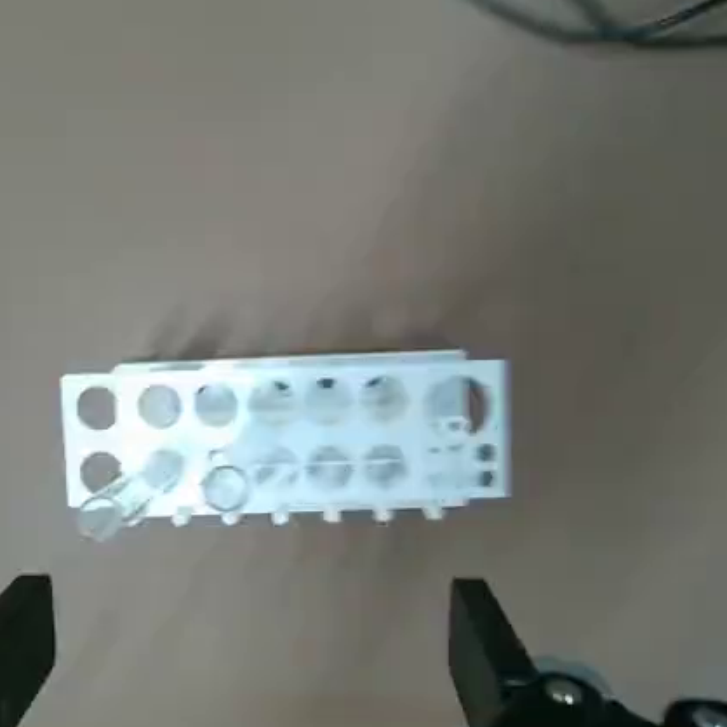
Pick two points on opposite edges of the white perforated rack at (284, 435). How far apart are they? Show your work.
Physical span ≈ 22.5 cm
Opposite edges: (65, 454), (508, 427)
Apparent span = √((508 − 65)² + (454 − 427)²) = 444 px
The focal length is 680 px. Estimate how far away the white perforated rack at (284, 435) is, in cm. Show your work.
Depth = focal length × physical span ÷ apparent span = 680 × 22.5 ÷ 444 = 34.5 cm
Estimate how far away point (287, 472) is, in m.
0.342
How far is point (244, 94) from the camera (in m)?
0.423
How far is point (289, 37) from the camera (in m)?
0.419
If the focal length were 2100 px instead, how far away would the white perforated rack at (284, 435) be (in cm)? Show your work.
Depth = focal length × physical span ÷ apparent span = 2100 × 22.5 ÷ 444 = 106.4 cm
